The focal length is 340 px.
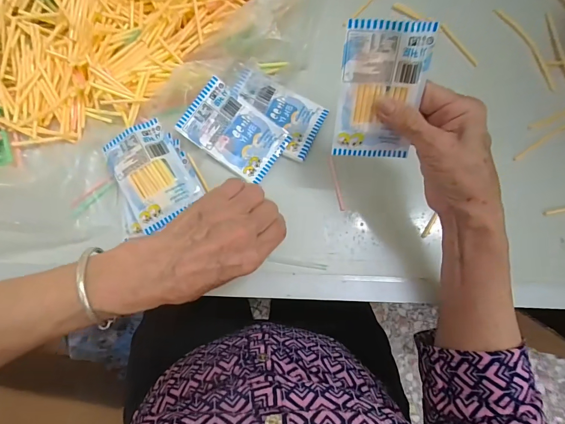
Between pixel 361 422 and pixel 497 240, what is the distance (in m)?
0.169

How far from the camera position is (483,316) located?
267 mm

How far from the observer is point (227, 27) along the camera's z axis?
360 millimetres

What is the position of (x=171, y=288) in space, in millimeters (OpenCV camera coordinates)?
(-82, 56, 247)

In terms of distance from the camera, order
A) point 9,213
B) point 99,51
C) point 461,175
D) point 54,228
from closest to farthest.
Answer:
1. point 461,175
2. point 9,213
3. point 54,228
4. point 99,51

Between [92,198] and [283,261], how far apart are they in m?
0.211

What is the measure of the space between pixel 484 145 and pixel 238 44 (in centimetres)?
26.6

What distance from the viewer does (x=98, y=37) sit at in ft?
1.165

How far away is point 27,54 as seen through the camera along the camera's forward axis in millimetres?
365

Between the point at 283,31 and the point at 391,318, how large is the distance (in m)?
0.816

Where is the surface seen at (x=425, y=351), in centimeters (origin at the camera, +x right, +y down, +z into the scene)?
(13.3, 12.9, 31.1)

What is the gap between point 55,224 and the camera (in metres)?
0.318

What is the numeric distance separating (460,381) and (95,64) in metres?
0.457

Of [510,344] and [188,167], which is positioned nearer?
[510,344]

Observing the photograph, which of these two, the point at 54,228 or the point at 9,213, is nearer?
the point at 9,213

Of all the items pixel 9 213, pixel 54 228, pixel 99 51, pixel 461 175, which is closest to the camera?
pixel 461 175

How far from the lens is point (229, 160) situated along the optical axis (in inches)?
14.01

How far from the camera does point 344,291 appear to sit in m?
0.334

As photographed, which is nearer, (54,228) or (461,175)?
(461,175)

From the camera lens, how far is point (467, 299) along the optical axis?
0.275 meters

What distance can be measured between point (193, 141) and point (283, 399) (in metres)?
0.257

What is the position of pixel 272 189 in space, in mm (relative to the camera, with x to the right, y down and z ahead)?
(-11, -24, 357)

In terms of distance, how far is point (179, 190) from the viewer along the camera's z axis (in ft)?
1.095
